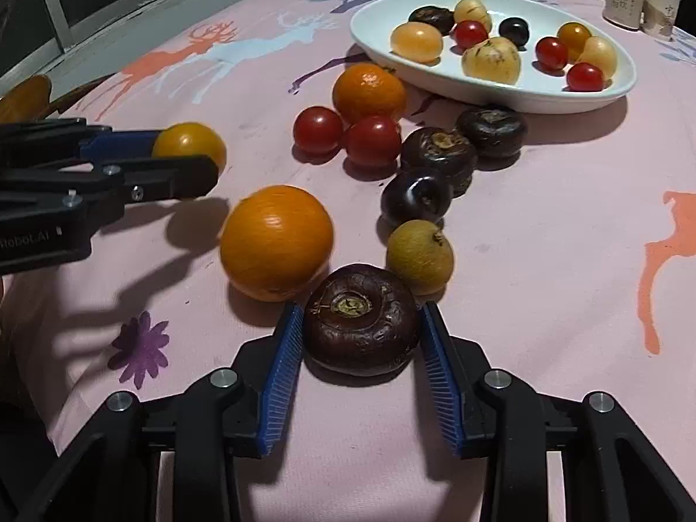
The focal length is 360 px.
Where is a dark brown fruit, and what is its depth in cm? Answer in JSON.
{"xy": [361, 327], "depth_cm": 11.3}
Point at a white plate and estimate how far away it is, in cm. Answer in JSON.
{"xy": [536, 92], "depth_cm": 18.1}
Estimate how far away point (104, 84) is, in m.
0.338
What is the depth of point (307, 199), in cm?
13.2
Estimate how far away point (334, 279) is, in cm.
12.5
